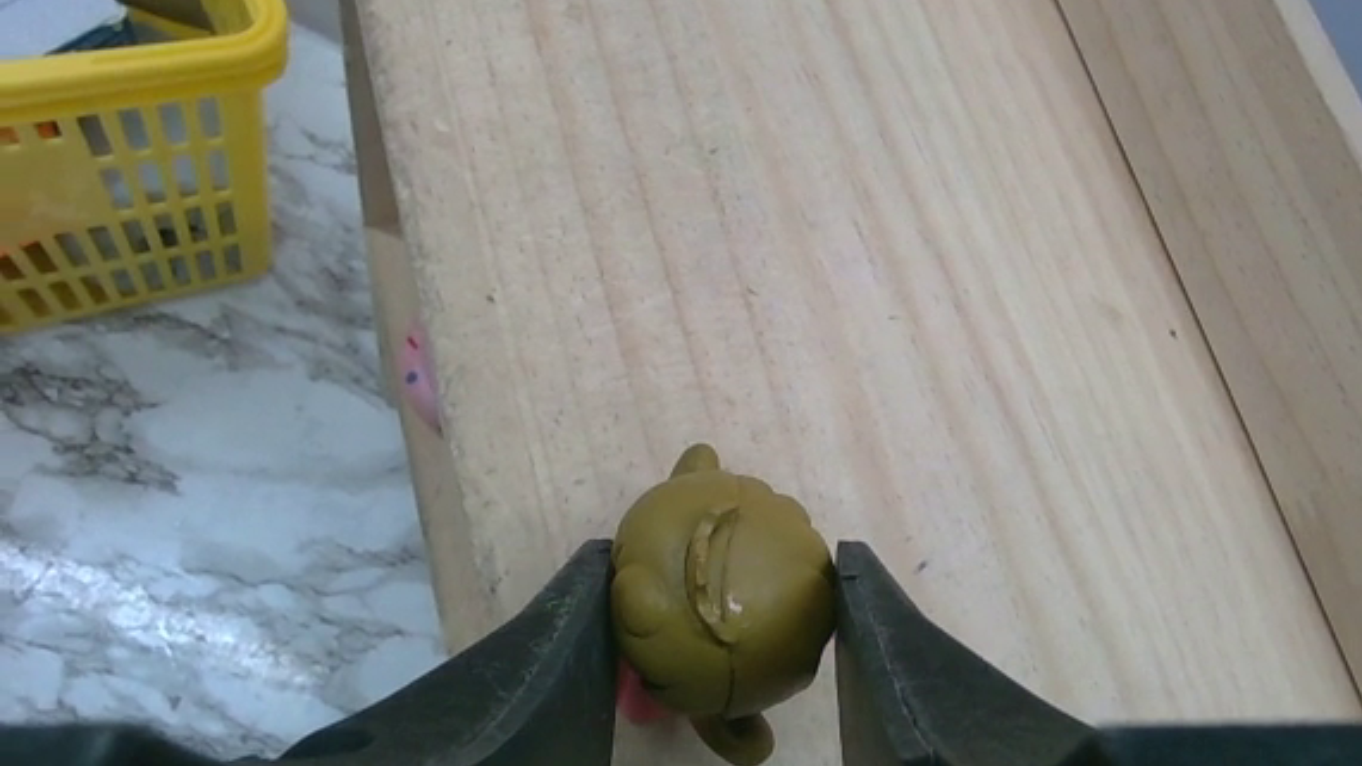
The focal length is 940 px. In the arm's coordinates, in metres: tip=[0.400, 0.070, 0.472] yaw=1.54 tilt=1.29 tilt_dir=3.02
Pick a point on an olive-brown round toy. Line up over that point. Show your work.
Olive-brown round toy: pixel (723, 604)
Where the gripper would land: (731, 560)
Offset right in the image ≈ -0.007 m
Offset up in the image ≈ -0.011 m
Image right, in the arm's axes = (cos(yaw), sin(yaw)) = (cos(1.54), sin(1.54)) = (0.031, 1.000)
Image up, in the arm's axes = (-sin(yaw), cos(yaw)) = (-1.000, 0.031)
Move = offset right × image right + offset up × image up = -0.007 × (0.031, 1.000) + (-0.011) × (-1.000, 0.031) = (0.011, -0.007) m
New position = tip + move = (0.400, 0.070) + (0.011, -0.007) = (0.411, 0.063) m
Length of the move = √(0.011² + (-0.007)²) = 0.013 m
Lined up before moving (within 0.02 m)? 0.013 < 0.02, so yes
